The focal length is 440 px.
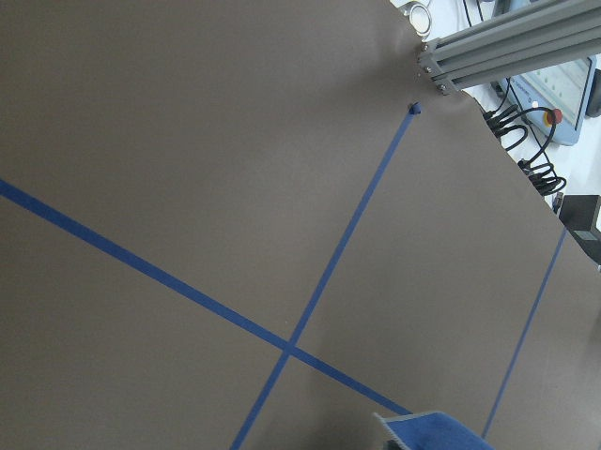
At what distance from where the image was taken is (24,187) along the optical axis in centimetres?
32.8

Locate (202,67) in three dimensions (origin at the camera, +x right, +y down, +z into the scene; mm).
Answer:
(-90, -145, 397)

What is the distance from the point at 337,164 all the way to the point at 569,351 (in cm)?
60.5

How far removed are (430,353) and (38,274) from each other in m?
0.466

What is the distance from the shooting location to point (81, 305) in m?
0.351

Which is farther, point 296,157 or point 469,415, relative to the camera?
point 469,415

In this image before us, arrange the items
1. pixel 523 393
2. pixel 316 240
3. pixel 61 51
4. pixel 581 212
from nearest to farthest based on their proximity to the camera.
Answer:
pixel 61 51
pixel 316 240
pixel 523 393
pixel 581 212

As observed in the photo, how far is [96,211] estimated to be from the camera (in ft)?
1.163

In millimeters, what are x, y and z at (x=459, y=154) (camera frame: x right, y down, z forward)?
(215, -100, 592)

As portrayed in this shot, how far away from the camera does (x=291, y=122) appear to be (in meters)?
0.450

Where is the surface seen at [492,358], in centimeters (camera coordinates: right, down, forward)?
(28.6, 19.6, 65.3)

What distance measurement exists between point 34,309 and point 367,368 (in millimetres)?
355

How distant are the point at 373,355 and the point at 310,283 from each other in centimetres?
13.3

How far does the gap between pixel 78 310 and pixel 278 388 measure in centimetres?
21.3

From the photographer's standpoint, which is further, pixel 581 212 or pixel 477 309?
pixel 581 212

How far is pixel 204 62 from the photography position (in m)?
0.398

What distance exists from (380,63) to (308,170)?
0.538ft

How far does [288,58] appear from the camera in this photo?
0.445m

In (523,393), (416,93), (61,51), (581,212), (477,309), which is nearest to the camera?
(61,51)

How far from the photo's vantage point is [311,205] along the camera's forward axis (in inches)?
18.38

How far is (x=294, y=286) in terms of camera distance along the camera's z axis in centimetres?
45.9

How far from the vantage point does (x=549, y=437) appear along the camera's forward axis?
29.81 inches

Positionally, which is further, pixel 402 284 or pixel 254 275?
pixel 402 284
